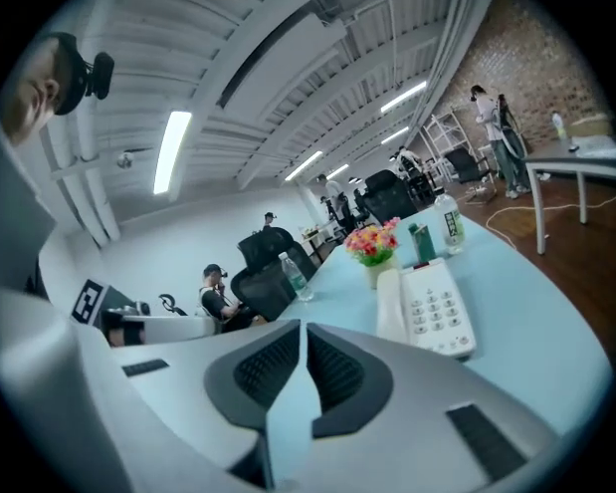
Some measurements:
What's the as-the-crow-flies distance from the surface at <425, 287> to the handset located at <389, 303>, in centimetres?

Estimated: 8.3 cm.

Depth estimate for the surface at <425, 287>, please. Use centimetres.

Its depth is about 25.2 cm.

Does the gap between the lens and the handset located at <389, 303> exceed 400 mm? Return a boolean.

False

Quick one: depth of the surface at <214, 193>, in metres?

Estimated at 2.861 m.

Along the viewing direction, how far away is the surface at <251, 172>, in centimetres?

Looks like 307.7 cm.

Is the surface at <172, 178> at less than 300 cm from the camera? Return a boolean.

True

